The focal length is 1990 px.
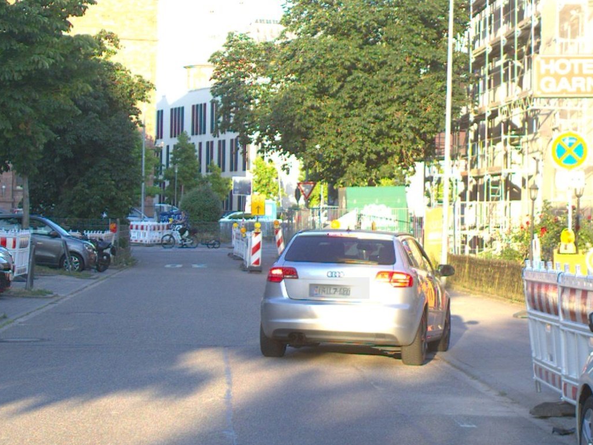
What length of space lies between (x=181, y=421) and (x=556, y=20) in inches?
1651

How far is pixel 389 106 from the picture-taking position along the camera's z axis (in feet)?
207

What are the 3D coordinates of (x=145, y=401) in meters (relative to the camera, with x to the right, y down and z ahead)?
(-1.19, 1.40, 15.69)

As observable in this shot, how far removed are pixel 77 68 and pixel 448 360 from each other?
1730 cm

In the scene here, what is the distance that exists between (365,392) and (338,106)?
159 feet

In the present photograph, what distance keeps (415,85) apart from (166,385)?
4677 centimetres

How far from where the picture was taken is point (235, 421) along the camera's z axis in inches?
558

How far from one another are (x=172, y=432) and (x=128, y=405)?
6.60 ft

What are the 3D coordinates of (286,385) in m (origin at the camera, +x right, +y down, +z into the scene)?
(-0.09, 1.42, 17.45)

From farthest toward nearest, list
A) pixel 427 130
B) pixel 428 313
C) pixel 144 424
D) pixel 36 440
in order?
pixel 427 130 → pixel 428 313 → pixel 144 424 → pixel 36 440

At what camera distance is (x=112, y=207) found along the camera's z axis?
65710 mm

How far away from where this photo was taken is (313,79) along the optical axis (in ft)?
209

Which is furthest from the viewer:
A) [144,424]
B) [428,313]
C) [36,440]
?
[428,313]

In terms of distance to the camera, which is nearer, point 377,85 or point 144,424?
point 144,424

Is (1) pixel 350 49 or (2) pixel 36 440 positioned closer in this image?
(2) pixel 36 440

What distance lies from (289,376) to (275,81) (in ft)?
157

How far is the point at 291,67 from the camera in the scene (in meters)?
66.4

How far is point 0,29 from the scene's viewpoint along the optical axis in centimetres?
3687

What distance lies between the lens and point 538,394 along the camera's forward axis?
693 inches

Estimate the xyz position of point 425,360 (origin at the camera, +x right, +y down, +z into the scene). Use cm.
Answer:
(133, 142, 2076)

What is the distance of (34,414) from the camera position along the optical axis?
14.7m

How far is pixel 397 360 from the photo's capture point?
2145 centimetres
